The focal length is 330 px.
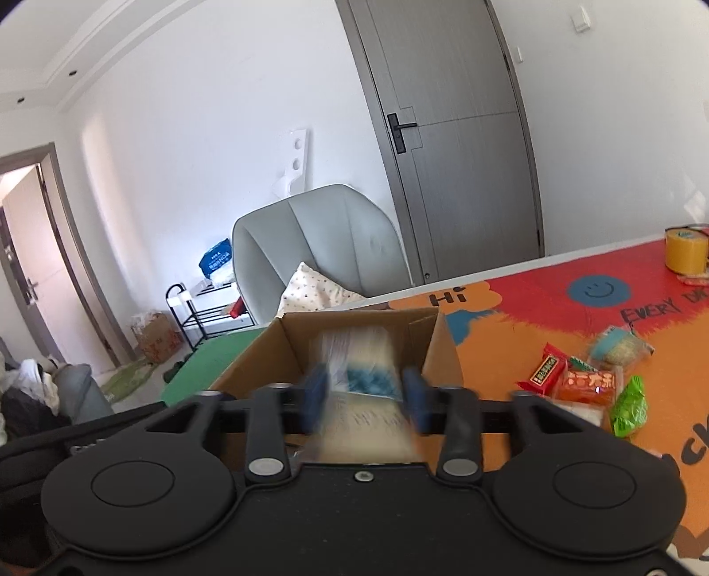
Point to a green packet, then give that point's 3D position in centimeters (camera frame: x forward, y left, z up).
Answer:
(629, 406), at (16.9, -19.1, -8.2)

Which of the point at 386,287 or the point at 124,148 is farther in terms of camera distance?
the point at 124,148

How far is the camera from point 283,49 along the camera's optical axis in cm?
145.9

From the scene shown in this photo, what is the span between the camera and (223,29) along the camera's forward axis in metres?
1.38

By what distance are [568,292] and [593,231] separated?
113.0cm

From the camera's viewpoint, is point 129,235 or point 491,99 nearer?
point 491,99

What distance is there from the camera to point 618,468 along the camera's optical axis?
0.04 meters

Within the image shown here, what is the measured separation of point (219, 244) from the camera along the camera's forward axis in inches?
74.97

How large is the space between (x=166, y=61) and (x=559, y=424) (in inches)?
96.66

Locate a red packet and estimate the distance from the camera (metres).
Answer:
[545,368], 0.253 metres

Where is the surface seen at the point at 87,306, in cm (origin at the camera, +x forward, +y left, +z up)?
(200.2, 227.1, -12.1)

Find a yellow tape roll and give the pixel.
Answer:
(686, 251)

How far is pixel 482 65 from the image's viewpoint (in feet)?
4.70

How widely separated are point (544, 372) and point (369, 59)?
181.4cm

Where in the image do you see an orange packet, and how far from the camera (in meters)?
[587,386], 0.214 meters

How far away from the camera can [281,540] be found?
0.126 feet

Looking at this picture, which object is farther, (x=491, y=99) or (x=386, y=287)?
(x=491, y=99)

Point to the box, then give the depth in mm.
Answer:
(293,350), 309 mm

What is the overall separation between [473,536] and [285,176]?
1.85 meters

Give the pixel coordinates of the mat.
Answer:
(554, 310)

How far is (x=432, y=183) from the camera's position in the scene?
1.75 m

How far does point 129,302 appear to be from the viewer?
7.364ft

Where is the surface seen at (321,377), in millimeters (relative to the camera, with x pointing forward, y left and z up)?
(112, 15, -30)
